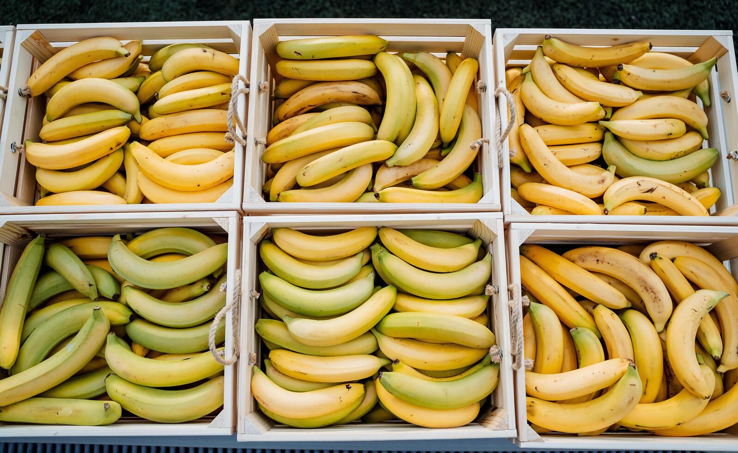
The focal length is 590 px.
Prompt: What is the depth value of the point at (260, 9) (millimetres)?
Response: 1445 mm

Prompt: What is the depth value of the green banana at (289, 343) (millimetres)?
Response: 952 mm

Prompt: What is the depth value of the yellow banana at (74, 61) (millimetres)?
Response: 1067 mm

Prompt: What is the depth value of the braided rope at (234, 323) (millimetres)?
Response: 927 mm

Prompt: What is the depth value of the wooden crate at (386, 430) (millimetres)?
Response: 927 mm

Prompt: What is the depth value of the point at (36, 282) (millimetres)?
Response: 1019 mm

